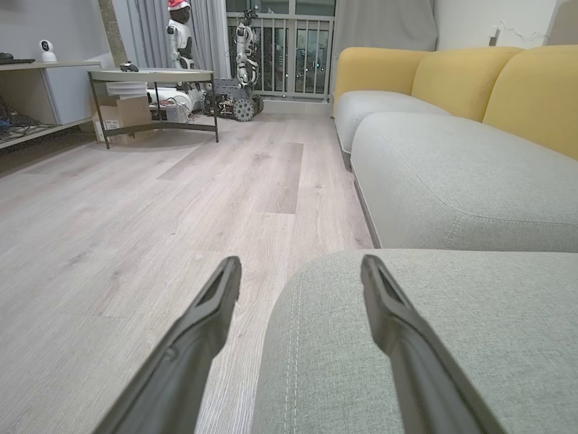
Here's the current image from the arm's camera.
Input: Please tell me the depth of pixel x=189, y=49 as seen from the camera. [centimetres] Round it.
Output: Around 303 centimetres.
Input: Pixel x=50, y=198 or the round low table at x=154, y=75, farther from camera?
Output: The round low table at x=154, y=75.
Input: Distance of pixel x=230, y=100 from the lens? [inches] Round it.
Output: Around 121 inches.
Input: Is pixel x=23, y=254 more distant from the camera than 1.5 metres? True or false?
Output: False.
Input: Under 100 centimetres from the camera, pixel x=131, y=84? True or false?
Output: False.
